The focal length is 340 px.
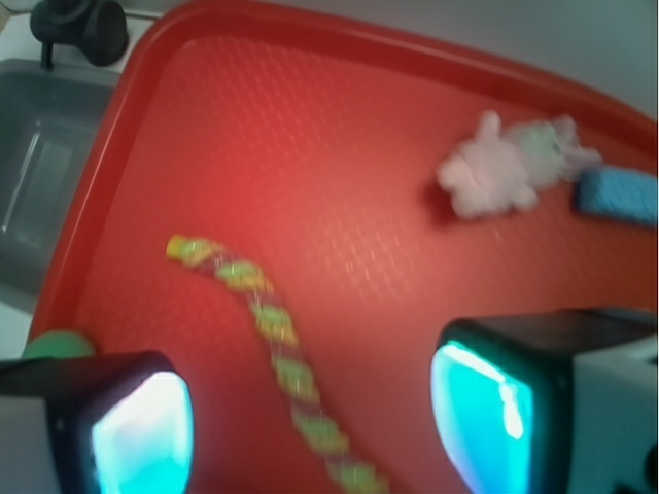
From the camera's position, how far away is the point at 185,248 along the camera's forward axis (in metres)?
0.20

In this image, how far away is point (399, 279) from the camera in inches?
7.70

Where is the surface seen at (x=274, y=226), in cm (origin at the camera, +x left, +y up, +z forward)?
(2.3, 1.5, 20.3)

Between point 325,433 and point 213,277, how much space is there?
4.23 inches

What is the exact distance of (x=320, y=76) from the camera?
8.43 inches

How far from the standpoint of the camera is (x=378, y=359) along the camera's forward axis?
0.624 ft

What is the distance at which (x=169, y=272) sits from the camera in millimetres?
202

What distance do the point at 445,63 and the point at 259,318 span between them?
0.616 ft

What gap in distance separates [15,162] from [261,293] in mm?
243

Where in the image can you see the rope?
(273,319)

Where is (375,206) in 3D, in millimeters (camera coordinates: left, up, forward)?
(-37, 27, 202)

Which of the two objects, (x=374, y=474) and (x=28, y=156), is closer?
(x=374, y=474)

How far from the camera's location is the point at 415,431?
18.4cm

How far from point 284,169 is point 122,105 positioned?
0.11 metres

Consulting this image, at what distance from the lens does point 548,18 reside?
0.697ft

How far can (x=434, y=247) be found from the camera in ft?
0.65
